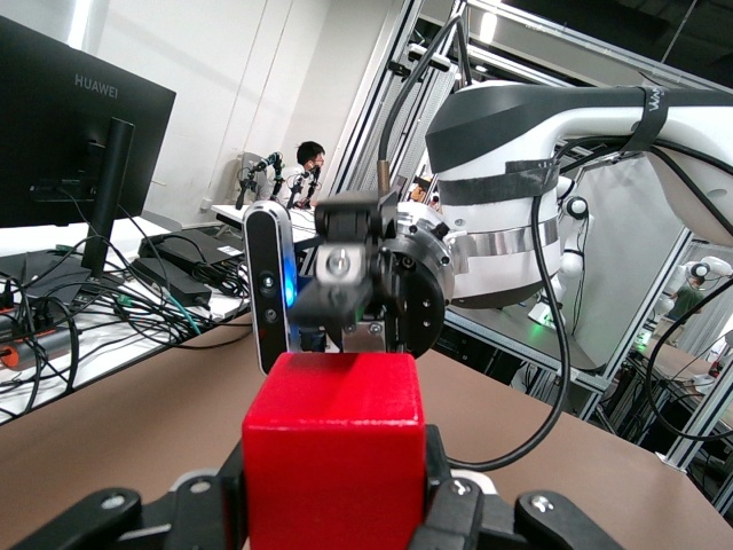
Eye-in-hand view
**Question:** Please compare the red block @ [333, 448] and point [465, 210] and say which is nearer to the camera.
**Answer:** The red block @ [333, 448]

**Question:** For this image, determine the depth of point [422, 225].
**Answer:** 32.1 cm

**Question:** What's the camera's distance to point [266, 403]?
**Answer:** 12.3 cm

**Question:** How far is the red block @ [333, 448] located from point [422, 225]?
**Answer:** 23.0 cm

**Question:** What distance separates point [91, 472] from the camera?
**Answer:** 49.9 cm

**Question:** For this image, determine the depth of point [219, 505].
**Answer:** 10.7 cm

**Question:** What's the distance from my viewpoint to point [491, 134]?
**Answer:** 33.4 cm

